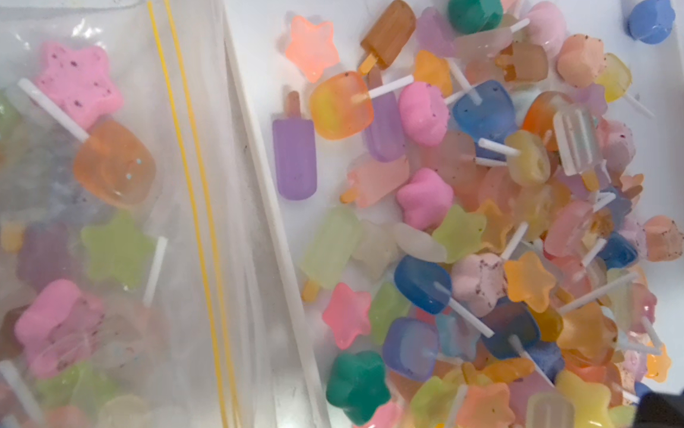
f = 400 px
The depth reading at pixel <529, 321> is 175 mm.
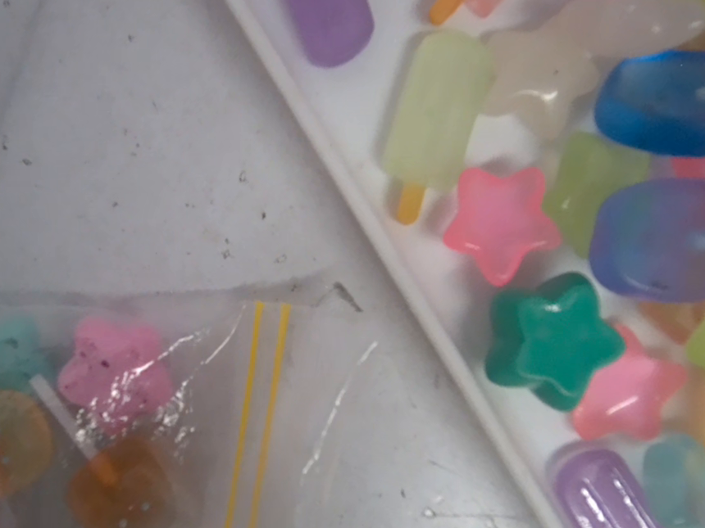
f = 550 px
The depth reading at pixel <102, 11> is 120 mm.
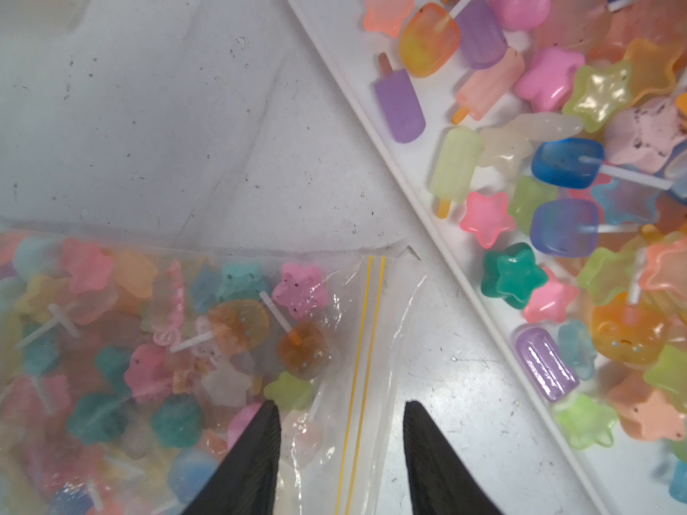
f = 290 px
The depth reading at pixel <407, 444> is 96 mm.
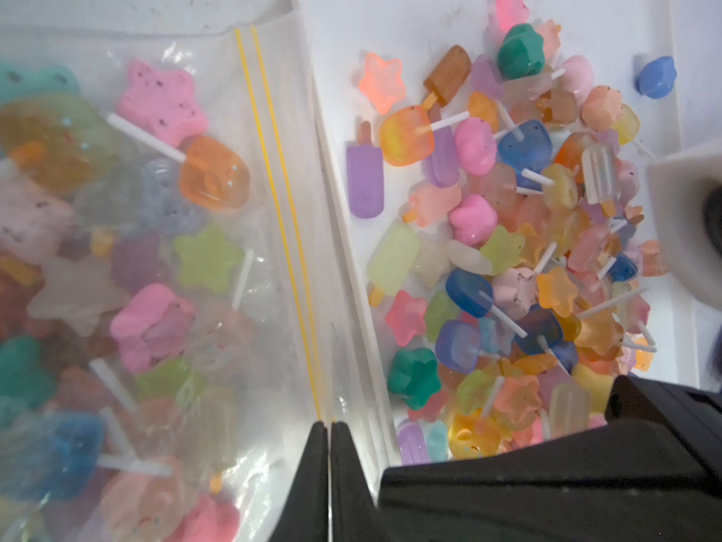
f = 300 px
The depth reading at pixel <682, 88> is 263 mm.
